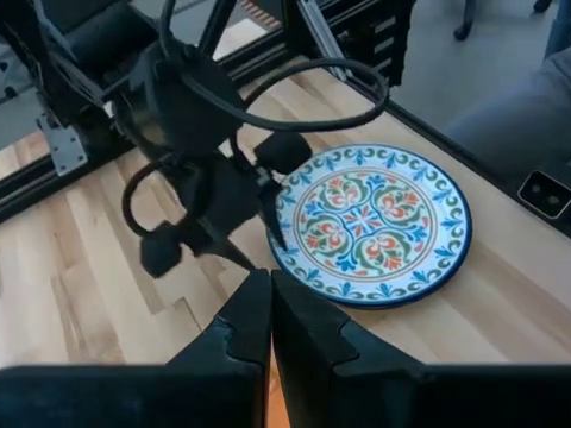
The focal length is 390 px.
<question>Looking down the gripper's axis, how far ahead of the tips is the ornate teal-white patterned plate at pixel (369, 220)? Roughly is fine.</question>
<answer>12 inches.</answer>
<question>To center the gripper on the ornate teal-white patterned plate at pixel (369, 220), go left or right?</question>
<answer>Right.</answer>
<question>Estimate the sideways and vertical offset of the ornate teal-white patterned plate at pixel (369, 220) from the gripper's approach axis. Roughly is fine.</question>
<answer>5 inches right, 4 inches down.</answer>
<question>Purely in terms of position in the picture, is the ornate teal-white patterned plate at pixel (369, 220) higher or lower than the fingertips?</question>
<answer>Higher.</answer>
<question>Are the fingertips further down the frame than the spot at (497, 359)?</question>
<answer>No.</answer>
